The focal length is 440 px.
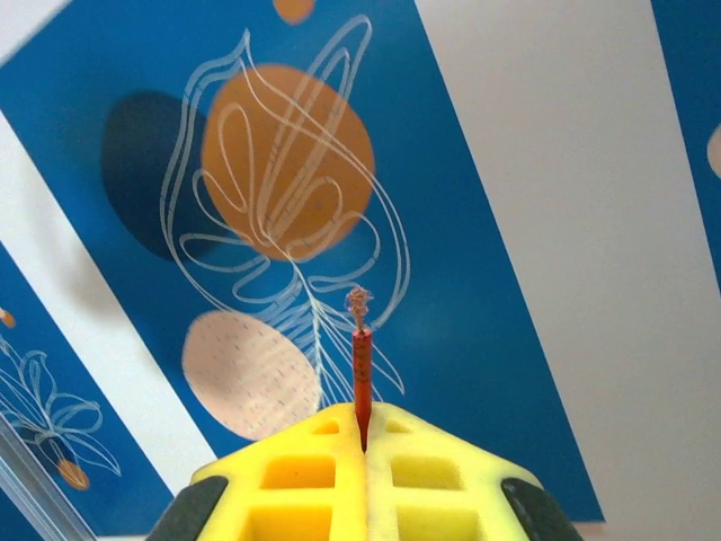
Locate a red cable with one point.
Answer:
(362, 366)

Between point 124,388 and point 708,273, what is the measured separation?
24.23 inches

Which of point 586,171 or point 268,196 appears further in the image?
point 268,196

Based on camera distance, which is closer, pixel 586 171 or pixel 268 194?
pixel 586 171

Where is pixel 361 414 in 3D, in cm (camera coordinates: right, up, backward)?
(0.1, -2.7, -8.3)

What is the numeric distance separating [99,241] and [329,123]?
0.299 metres

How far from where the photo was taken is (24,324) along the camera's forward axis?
57.5cm

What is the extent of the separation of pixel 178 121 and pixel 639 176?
0.363m

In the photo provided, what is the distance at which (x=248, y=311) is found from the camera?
1.459ft

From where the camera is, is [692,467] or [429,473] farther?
[692,467]

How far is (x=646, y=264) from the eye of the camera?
31.0 cm

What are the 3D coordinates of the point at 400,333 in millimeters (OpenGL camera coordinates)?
(38, -56, -398)

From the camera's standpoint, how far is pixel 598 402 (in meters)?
0.364

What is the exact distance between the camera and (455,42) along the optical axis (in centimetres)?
29.4

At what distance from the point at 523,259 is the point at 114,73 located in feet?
1.257

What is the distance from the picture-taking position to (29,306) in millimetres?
556

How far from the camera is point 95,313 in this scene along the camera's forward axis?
0.522 meters

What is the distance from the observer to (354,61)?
1.051ft
